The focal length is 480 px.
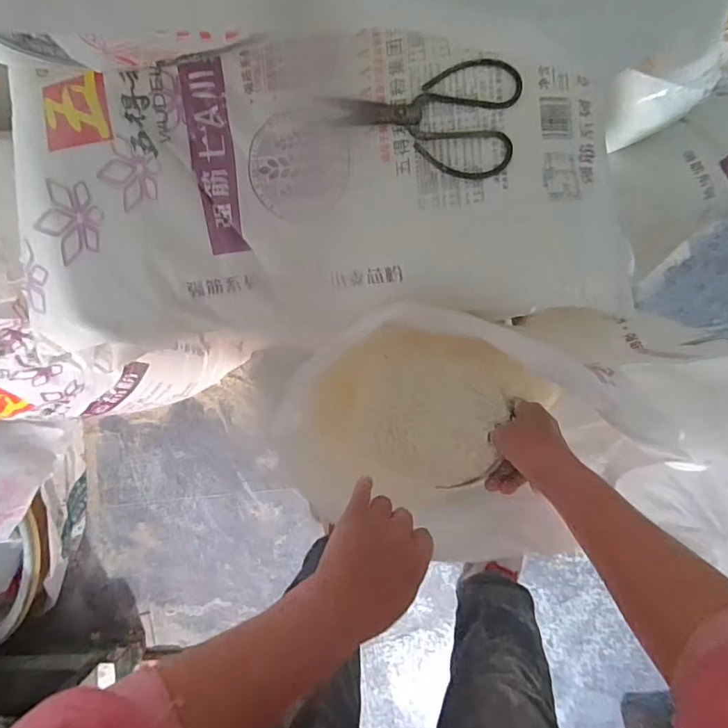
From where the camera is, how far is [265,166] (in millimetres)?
503

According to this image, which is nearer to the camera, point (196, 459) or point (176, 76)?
point (176, 76)

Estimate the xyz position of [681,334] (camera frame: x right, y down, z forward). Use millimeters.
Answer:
(558, -54, 878)

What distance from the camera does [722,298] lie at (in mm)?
1155

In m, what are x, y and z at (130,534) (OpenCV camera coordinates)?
(-0.593, 0.428, 1.204)

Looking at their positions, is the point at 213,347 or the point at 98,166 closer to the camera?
the point at 98,166

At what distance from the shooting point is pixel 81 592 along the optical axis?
1198mm

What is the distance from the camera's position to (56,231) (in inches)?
19.15

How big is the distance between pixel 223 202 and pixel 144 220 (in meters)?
0.09

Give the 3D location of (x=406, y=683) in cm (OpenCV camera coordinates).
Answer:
(9.7, 75.4, 118.8)

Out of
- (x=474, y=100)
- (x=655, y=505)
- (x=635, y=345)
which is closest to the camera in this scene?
(x=474, y=100)

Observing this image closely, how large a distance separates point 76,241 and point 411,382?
392 mm

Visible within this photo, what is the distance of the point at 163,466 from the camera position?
1.20 m

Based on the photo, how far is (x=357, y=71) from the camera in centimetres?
46.6

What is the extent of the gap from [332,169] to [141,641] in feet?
4.03

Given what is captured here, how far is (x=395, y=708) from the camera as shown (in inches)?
46.58

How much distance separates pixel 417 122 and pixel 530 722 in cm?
69.1

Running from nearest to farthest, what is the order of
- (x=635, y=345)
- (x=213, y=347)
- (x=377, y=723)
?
(x=635, y=345) < (x=213, y=347) < (x=377, y=723)

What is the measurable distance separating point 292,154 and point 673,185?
58.8 centimetres

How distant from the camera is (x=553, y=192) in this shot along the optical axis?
0.46 m

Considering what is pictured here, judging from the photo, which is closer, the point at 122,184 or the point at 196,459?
the point at 122,184

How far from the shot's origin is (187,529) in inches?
47.08

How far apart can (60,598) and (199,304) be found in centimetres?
106.8
